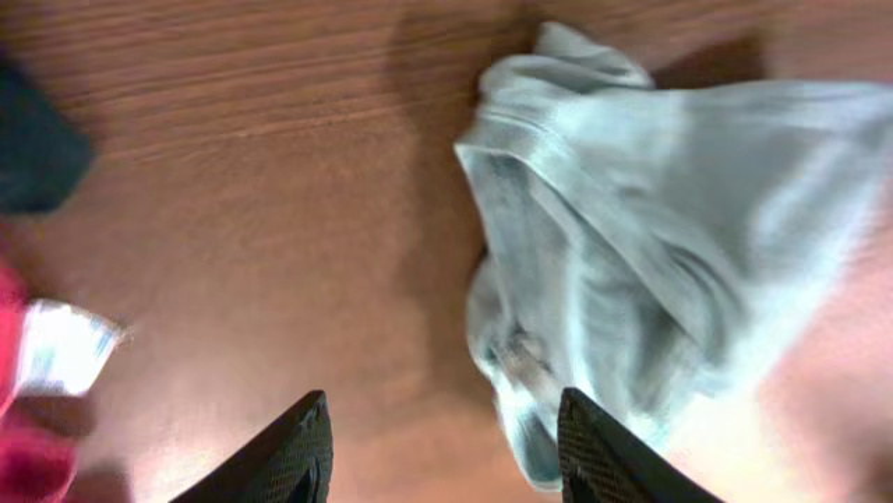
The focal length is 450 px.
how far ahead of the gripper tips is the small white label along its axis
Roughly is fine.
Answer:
9 centimetres
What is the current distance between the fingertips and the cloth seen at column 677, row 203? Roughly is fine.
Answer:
17 centimetres
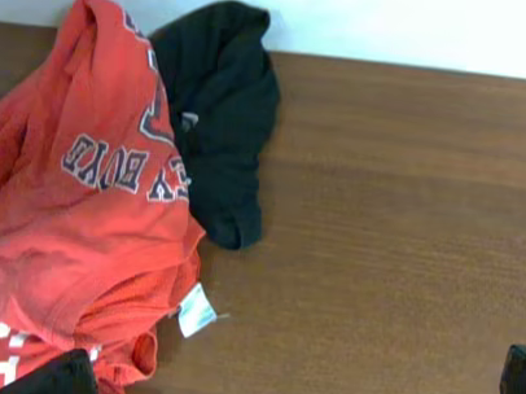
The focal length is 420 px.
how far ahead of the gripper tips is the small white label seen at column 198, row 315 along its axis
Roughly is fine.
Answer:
23 centimetres
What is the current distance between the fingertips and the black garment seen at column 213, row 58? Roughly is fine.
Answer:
40 centimetres
